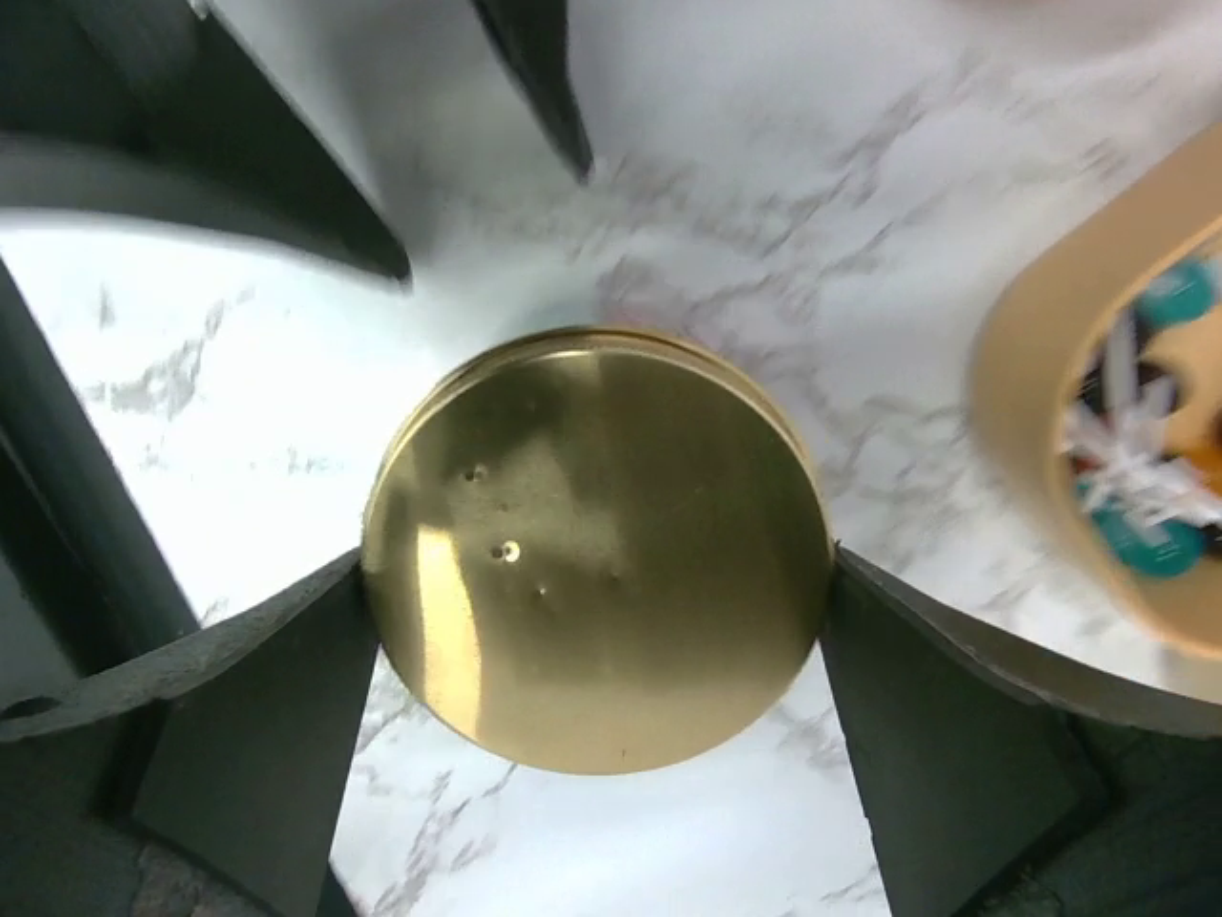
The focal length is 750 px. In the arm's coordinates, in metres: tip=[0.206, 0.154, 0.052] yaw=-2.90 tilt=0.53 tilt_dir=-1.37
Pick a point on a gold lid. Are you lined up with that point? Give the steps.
Gold lid: at (596, 554)
Spot straight below the gripper: (598, 564)
Gap right in the picture ~ -0.001 m
Gap up in the picture ~ 0.010 m
Picture right, in the arm's axes = (cos(yaw), sin(yaw)) = (cos(-2.90), sin(-2.90)) = (-0.971, -0.239)
Picture up, in the arm's axes = (-sin(yaw), cos(yaw)) = (0.239, -0.971)
Move = gap right * picture right + gap up * picture up = -0.001 * (-0.971, -0.239) + 0.010 * (0.239, -0.971) = (0.003, -0.009) m
Goal = tip + move = (0.206, 0.154) + (0.003, -0.009) = (0.209, 0.145) m
Distance to move = sqrt(0.003**2 + (-0.009)**2) = 0.009 m
Lined up (within 0.02 m)? 0.009 < 0.02, so yes
